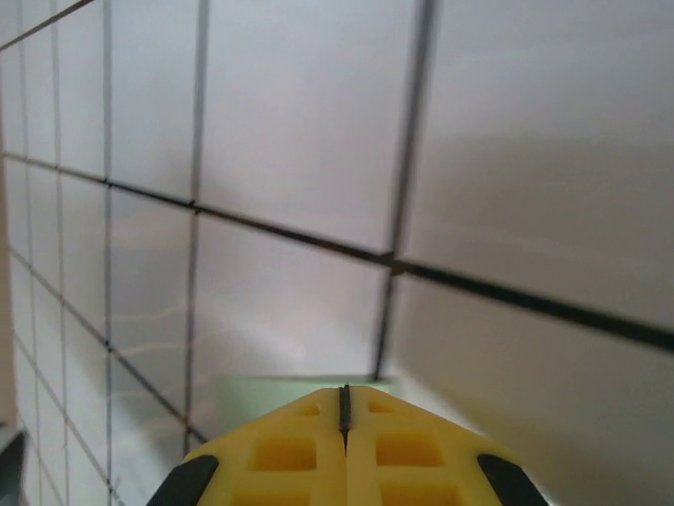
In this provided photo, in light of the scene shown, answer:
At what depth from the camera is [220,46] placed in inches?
5.84

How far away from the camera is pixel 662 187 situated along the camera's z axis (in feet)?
0.22

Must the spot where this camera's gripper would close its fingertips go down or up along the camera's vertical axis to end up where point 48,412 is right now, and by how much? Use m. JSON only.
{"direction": "down", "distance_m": 0.111}

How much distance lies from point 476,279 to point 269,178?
2.98 inches

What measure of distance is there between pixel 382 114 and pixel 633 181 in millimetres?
56

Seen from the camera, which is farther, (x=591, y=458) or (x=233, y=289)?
(x=233, y=289)

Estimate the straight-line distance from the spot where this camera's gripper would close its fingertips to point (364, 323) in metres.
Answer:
0.03

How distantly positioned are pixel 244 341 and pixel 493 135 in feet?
0.36

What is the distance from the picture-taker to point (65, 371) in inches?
13.07

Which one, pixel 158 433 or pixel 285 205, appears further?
pixel 158 433

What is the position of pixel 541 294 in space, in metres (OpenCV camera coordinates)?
(0.040, 0.007, 0.081)

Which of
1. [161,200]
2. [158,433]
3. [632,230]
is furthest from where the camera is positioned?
[158,433]

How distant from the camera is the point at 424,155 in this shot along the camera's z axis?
0.315ft

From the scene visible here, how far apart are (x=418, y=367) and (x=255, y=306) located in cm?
6.6

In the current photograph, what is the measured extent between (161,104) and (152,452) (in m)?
0.18

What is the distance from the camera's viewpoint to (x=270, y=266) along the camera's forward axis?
0.454 ft

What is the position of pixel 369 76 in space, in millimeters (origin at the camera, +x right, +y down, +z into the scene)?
(8, -46, 105)

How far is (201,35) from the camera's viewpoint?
0.511 feet

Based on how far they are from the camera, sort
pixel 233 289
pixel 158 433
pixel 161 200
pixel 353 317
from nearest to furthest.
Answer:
pixel 353 317 < pixel 233 289 < pixel 161 200 < pixel 158 433

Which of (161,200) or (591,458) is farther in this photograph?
(161,200)

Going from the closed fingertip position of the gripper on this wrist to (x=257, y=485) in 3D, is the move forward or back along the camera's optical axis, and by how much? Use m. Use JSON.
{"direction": "back", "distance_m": 0.035}

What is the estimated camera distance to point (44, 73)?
0.30 m

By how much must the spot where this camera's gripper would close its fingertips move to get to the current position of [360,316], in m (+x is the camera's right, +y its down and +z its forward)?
(0.004, -0.018, 0.020)

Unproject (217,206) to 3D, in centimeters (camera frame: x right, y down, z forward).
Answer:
(-4.5, -2.0, 15.8)

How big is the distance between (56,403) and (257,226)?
1.119 ft

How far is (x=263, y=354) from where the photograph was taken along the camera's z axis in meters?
0.14

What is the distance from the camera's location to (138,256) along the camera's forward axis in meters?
0.21
